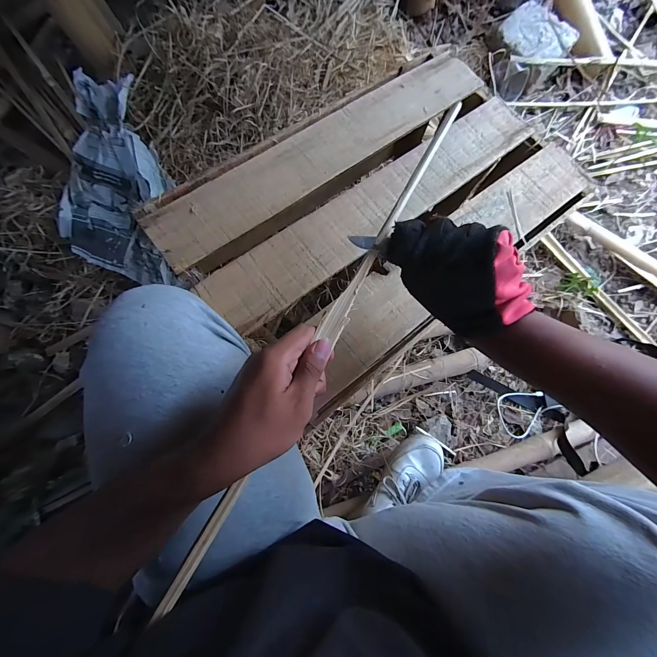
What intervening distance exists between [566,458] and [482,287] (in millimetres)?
672

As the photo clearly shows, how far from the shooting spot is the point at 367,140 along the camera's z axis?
1.524 feet

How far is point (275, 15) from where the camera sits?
853 millimetres

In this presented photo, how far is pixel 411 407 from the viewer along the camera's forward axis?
0.751m

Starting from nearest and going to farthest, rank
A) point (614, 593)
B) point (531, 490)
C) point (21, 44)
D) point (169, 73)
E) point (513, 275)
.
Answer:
point (513, 275) < point (614, 593) < point (531, 490) < point (169, 73) < point (21, 44)

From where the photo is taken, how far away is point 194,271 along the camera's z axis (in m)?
0.396

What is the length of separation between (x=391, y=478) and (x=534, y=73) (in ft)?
3.890

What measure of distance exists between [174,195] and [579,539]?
61.9cm

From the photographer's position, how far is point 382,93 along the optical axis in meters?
0.491

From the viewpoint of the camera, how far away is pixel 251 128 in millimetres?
814

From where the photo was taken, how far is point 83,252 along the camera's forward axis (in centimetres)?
83.1

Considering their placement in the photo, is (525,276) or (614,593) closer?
(614,593)

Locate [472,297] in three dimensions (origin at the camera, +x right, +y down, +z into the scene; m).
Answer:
(0.122, -0.026, 0.258)

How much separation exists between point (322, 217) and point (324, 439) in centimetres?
51.2

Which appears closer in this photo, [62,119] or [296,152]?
[296,152]

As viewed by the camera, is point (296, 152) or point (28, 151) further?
point (28, 151)

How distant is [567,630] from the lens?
0.283 meters

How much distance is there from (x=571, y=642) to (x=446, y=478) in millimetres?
291

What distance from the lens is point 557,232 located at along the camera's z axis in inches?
33.50

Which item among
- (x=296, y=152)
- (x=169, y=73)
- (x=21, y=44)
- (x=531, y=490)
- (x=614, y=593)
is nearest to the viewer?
(x=614, y=593)

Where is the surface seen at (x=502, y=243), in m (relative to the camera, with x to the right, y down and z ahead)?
(0.139, -0.067, 0.242)

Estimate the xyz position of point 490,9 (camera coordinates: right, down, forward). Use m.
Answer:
(0.536, -1.058, 1.008)

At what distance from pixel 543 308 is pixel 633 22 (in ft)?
3.537
